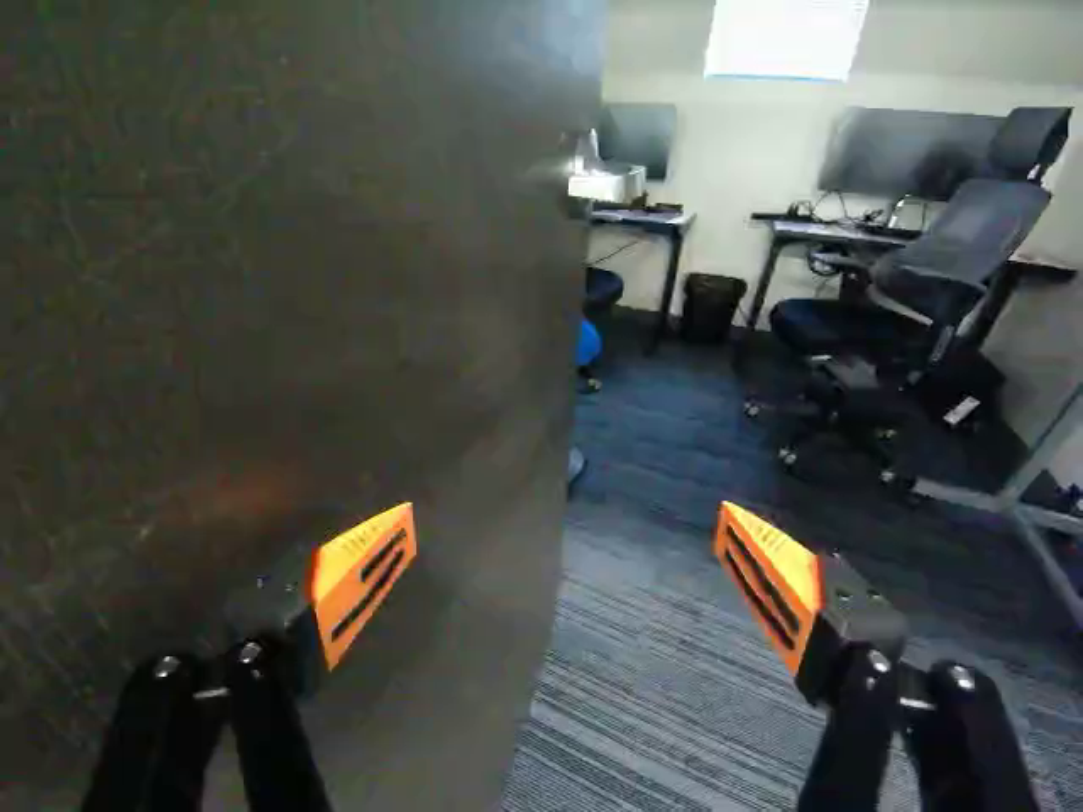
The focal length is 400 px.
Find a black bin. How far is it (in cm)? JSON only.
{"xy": [713, 296], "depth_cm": 247.2}
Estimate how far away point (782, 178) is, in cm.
222.0
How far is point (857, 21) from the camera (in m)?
1.795
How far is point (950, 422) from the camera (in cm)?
190.5
